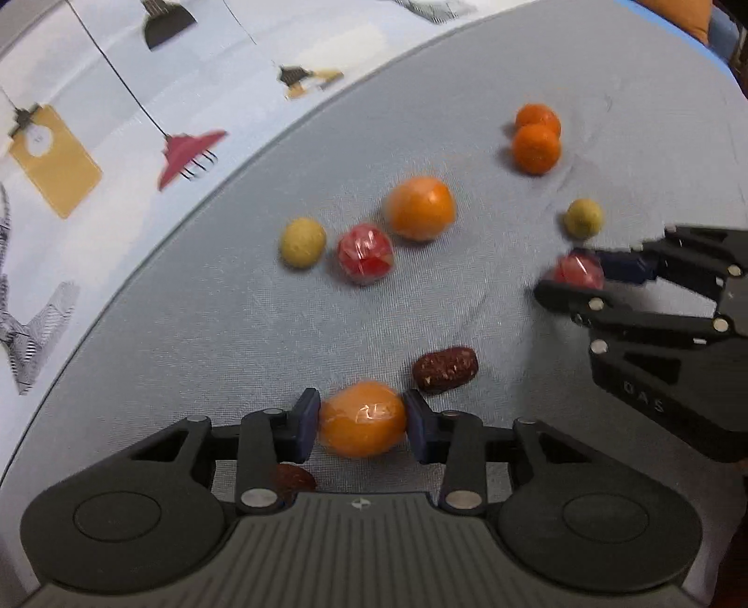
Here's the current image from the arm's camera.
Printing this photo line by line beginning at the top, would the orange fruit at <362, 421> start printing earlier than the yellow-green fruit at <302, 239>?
No.
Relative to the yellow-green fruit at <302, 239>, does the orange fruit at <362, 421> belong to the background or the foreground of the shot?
The foreground.
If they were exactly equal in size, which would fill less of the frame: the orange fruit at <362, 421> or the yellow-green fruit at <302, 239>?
The yellow-green fruit.
